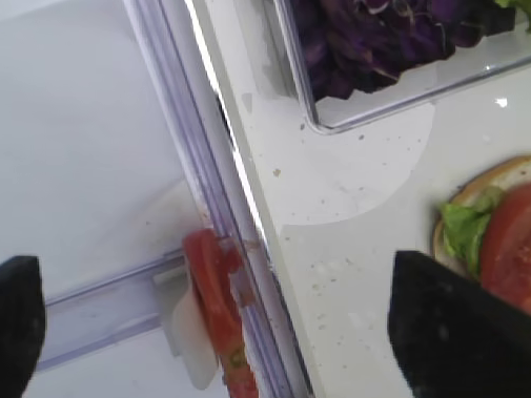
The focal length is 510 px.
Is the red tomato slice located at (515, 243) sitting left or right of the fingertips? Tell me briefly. The red tomato slice located at (515, 243)? right.
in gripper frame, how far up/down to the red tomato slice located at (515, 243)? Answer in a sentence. Move 4.9 cm down.
